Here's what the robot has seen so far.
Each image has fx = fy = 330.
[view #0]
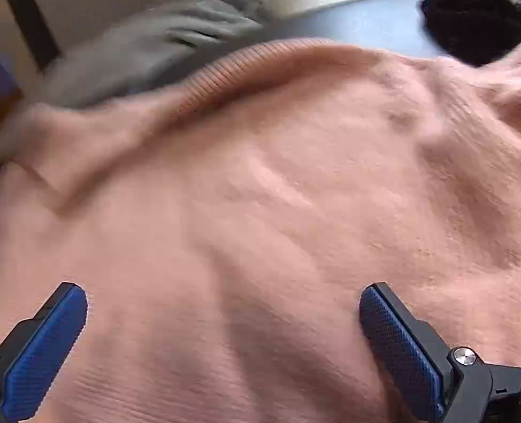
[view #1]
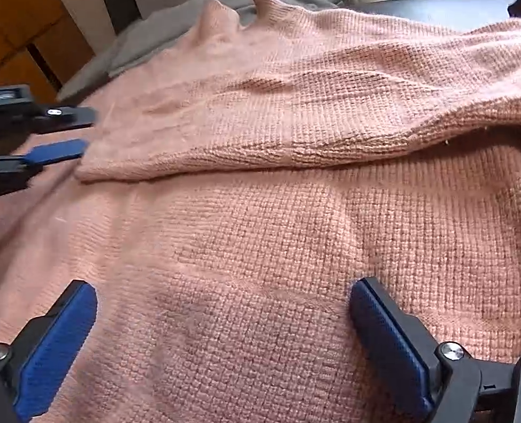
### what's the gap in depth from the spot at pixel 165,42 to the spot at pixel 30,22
286 mm

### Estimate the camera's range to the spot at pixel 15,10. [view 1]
870 mm

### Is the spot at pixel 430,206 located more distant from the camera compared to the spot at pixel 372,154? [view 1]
nope

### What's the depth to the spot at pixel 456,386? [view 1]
56 mm

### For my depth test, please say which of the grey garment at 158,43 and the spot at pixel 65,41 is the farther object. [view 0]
the spot at pixel 65,41

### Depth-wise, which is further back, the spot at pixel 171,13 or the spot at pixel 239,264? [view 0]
the spot at pixel 171,13

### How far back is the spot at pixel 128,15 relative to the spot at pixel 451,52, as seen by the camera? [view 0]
561 mm

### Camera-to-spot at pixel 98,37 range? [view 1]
1204 mm

